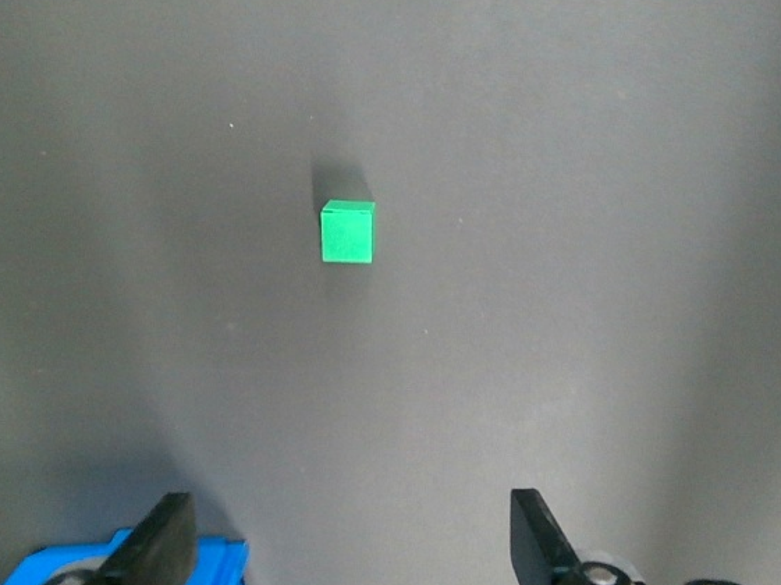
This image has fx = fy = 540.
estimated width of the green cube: 0.037 m
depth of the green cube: 0.376 m
